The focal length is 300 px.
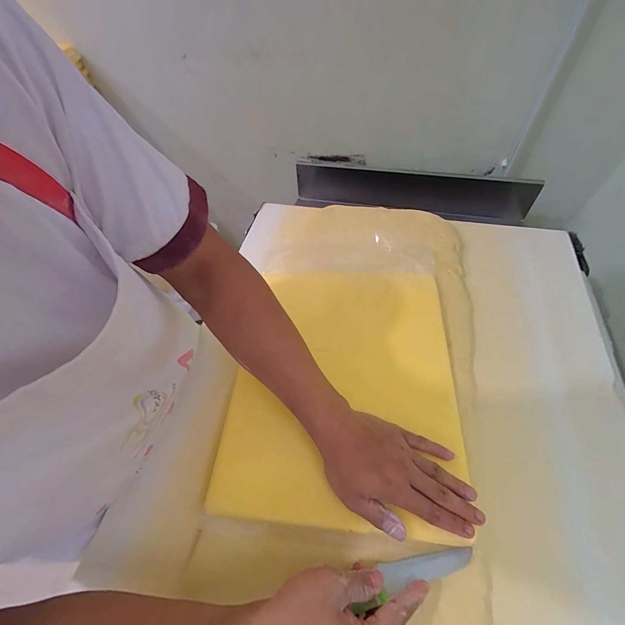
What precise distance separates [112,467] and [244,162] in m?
0.89

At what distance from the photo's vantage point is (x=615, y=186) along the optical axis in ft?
2.42

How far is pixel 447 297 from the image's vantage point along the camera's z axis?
48.2cm

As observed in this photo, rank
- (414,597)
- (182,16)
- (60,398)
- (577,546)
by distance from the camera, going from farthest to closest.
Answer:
1. (182,16)
2. (577,546)
3. (414,597)
4. (60,398)

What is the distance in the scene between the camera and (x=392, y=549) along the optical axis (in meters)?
0.30

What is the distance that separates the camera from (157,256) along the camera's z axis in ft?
0.87

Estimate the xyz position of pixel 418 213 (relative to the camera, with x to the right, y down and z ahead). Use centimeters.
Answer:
(20.8, -19.5, 59.0)

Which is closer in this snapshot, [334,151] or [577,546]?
[577,546]

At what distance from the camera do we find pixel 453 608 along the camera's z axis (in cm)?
27.9

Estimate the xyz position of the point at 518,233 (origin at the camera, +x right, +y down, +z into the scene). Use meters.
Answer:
(0.403, -0.155, 0.588)

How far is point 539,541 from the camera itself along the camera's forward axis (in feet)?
1.06

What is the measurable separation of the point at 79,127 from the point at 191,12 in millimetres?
744

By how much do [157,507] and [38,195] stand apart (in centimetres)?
35.9

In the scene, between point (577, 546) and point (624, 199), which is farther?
point (624, 199)

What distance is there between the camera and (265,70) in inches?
29.60

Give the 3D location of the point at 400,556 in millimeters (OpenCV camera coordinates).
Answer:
(86, 240, 296)

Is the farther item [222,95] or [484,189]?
[222,95]

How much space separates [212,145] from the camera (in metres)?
0.94

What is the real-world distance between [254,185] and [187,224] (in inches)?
29.60

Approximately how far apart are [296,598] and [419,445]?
18.4 centimetres

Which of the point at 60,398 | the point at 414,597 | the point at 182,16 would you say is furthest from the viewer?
the point at 182,16

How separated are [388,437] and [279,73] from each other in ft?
2.82

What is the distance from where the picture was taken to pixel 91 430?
237 millimetres
